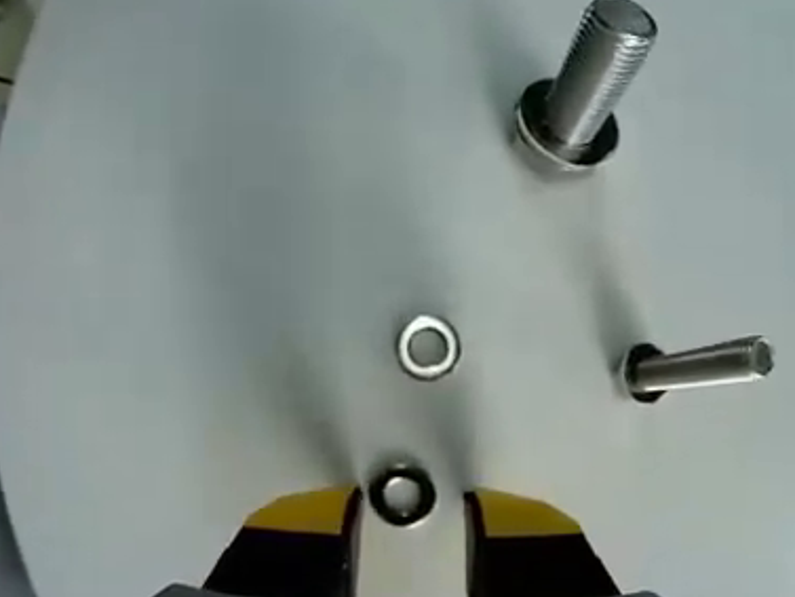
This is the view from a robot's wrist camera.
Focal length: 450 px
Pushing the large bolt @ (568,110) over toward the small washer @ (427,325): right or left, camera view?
left

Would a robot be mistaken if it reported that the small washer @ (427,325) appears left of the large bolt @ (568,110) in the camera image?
no

